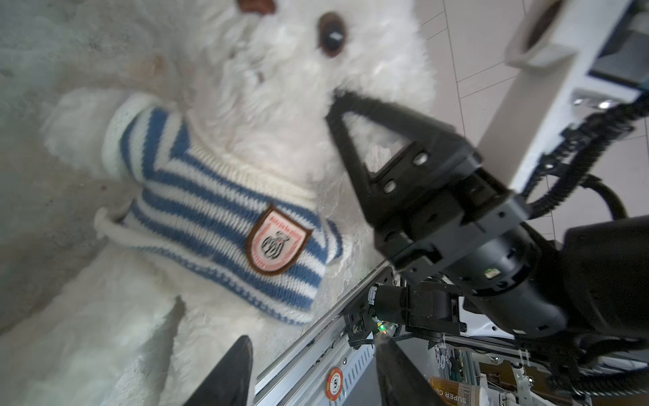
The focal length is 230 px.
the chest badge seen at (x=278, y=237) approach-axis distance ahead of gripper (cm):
5.3
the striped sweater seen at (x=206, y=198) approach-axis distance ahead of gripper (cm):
5.6
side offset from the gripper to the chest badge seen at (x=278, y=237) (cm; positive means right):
-1.9
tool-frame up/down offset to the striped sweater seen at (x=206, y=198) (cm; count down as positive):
-4.0
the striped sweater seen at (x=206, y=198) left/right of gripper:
left
